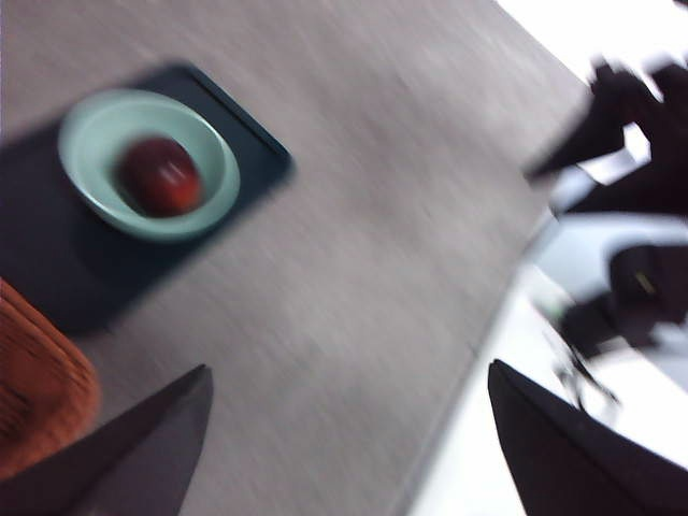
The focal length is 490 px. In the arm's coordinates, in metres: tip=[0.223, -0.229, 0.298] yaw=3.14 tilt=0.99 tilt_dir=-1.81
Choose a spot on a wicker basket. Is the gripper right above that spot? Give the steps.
Wicker basket: pixel (48, 382)
Going straight down, the gripper lands at: (219, 513)
Offset right in the picture ≈ -0.116 m
Offset up in the picture ≈ 0.061 m
Picture right, in the arm's axes = (cos(yaw), sin(yaw)) = (cos(3.14), sin(3.14)) = (-1.000, 0.002)
Picture up, in the arm's axes = (-sin(yaw), cos(yaw)) = (-0.002, -1.000)
Move = offset right * picture right + offset up * picture up = -0.116 * (-1.000, 0.002) + 0.061 * (-0.002, -1.000) = (0.116, -0.061) m
New position = tip + move = (0.223, -0.229) + (0.116, -0.061) = (0.339, -0.290) m
Length of the move = sqrt(0.116^2 + (-0.061)^2) = 0.131 m
Lined up (within 0.02 m)? 0.131 >= 0.02, so no
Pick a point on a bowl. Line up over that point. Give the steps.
Bowl: pixel (105, 123)
Going straight down, the gripper lands at: (219, 513)
Offset right in the picture ≈ -0.137 m
Offset up in the picture ≈ 0.271 m
Picture right, in the arm's axes = (cos(yaw), sin(yaw)) = (cos(3.14), sin(3.14)) = (-1.000, 0.002)
Picture up, in the arm's axes = (-sin(yaw), cos(yaw)) = (-0.002, -1.000)
Move = offset right * picture right + offset up * picture up = -0.137 * (-1.000, 0.002) + 0.271 * (-0.002, -1.000) = (0.136, -0.271) m
New position = tip + move = (0.223, -0.229) + (0.136, -0.271) = (0.359, -0.500) m
Length of the move = sqrt(0.136^2 + (-0.271)^2) = 0.303 m
Lined up already (within 0.02 m)? 0.303 >= 0.02, so no
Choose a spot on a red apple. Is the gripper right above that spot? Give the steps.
Red apple: pixel (158, 176)
Going straight down, the gripper lands at: (219, 513)
Offset right in the picture ≈ -0.087 m
Offset up in the picture ≈ 0.221 m
Picture right, in the arm's axes = (cos(yaw), sin(yaw)) = (cos(3.14), sin(3.14)) = (-1.000, 0.002)
Picture up, in the arm's axes = (-sin(yaw), cos(yaw)) = (-0.002, -1.000)
Move = offset right * picture right + offset up * picture up = -0.087 * (-1.000, 0.002) + 0.221 * (-0.002, -1.000) = (0.087, -0.221) m
New position = tip + move = (0.223, -0.229) + (0.087, -0.221) = (0.310, -0.450) m
Length of the move = sqrt(0.087^2 + (-0.221)^2) = 0.238 m
Lined up (within 0.02 m)? 0.238 >= 0.02, so no
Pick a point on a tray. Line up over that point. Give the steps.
Tray: pixel (80, 269)
Going straight down, the gripper lands at: (219, 513)
Offset right in the picture ≈ -0.130 m
Offset up in the picture ≈ 0.161 m
Picture right, in the arm's axes = (cos(yaw), sin(yaw)) = (cos(3.14), sin(3.14)) = (-1.000, 0.002)
Picture up, in the arm's axes = (-sin(yaw), cos(yaw)) = (-0.002, -1.000)
Move = offset right * picture right + offset up * picture up = -0.130 * (-1.000, 0.002) + 0.161 * (-0.002, -1.000) = (0.130, -0.161) m
New position = tip + move = (0.223, -0.229) + (0.130, -0.161) = (0.353, -0.390) m
Length of the move = sqrt(0.130^2 + (-0.161)^2) = 0.207 m
Lined up already (within 0.02 m)? 0.207 >= 0.02, so no
